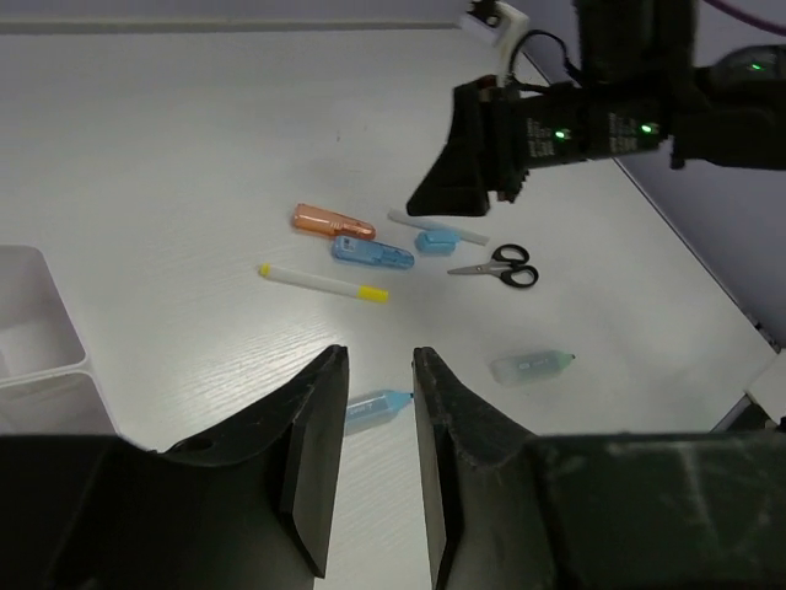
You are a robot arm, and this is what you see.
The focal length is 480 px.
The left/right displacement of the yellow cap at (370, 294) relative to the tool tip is 1.9 cm left.
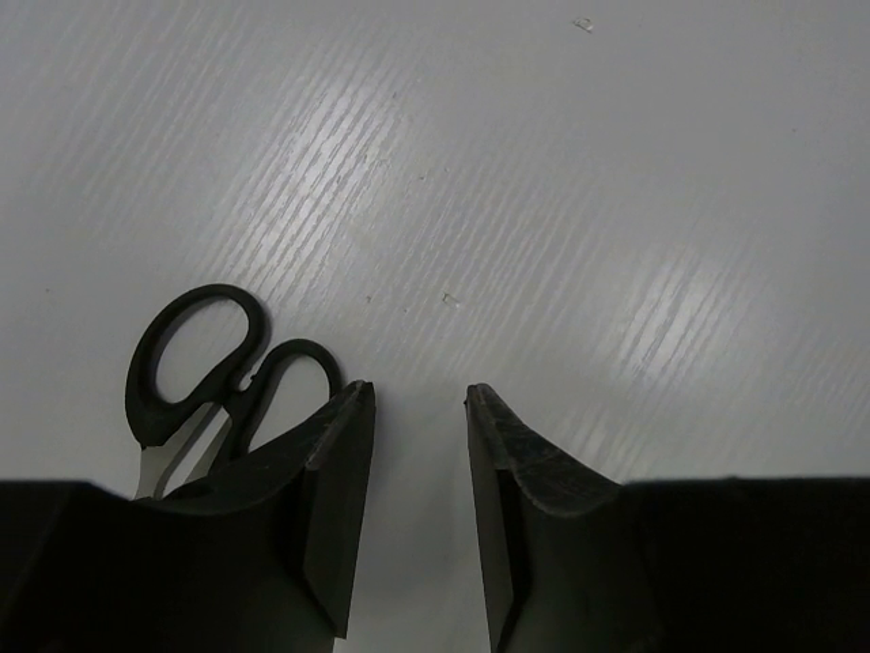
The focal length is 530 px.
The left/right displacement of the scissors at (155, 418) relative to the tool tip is 7.1 cm left.
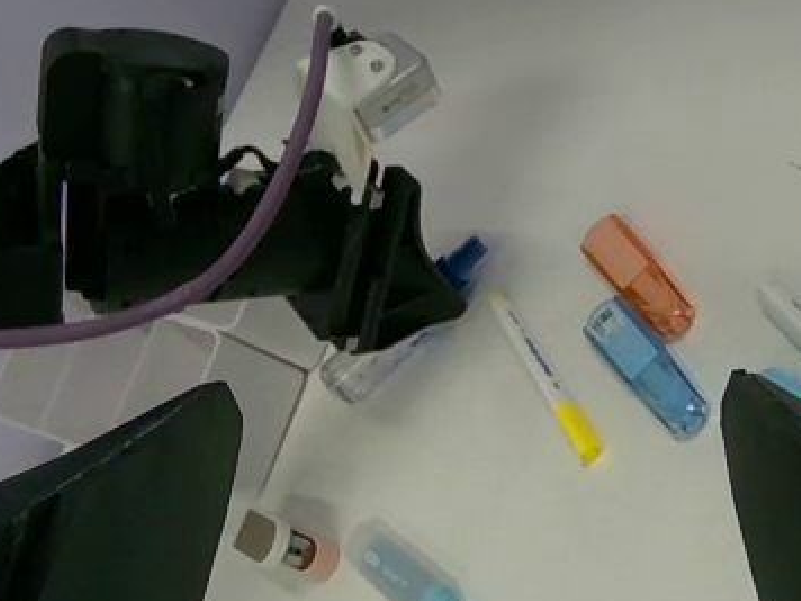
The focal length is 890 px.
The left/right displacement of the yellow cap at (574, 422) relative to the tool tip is 3.7 cm right.
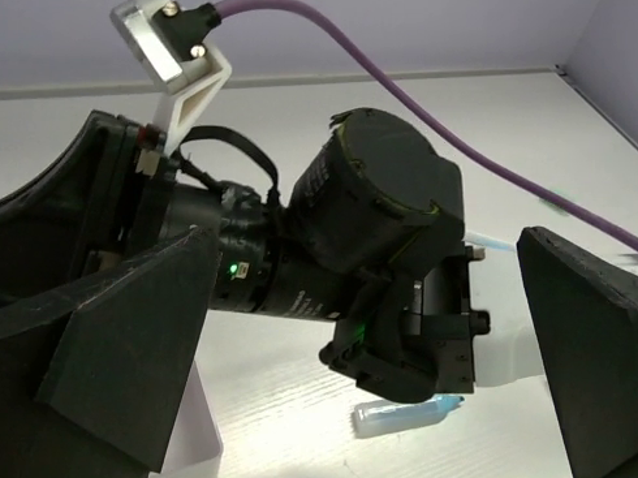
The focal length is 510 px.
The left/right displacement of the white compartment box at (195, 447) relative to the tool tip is 12.9 cm left.
